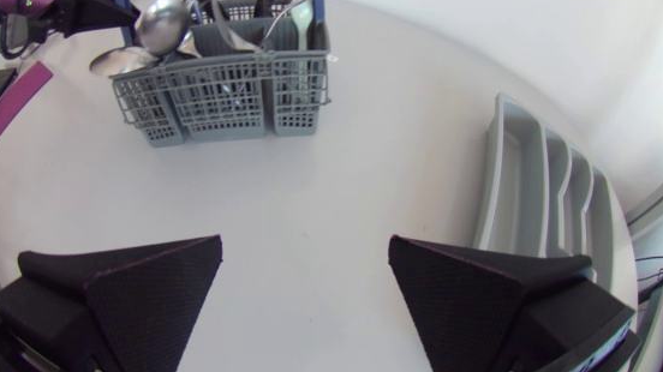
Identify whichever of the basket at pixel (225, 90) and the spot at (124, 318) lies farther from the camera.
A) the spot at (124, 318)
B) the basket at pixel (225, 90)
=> B)
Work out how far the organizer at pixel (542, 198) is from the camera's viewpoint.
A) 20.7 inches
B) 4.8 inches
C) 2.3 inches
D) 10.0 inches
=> D)
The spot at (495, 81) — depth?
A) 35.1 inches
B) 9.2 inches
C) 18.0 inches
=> C)
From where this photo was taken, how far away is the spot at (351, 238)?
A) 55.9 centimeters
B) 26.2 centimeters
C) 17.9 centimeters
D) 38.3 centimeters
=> B)
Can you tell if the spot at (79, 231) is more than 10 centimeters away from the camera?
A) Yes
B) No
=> A)
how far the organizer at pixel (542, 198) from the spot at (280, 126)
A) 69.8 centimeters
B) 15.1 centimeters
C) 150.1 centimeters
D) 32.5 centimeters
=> D)
